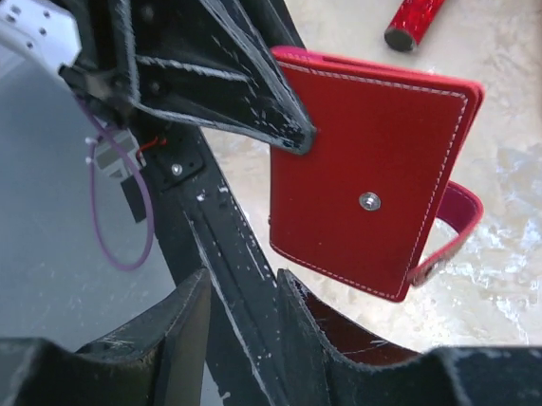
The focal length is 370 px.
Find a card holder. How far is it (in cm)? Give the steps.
Position in the image: (355, 203)
Edges: (270, 172), (449, 176)
Size in the image = sqrt((449 - 270)**2 + (176 - 172)**2) = 179 px
Physical size ~ 7.6 cm
Distance from the camera = focal length * physical size / size in the image = 370 * 7.6 / 179 = 15.7 cm
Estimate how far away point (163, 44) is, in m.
0.15
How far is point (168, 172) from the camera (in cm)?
47.6
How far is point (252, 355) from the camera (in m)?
0.40
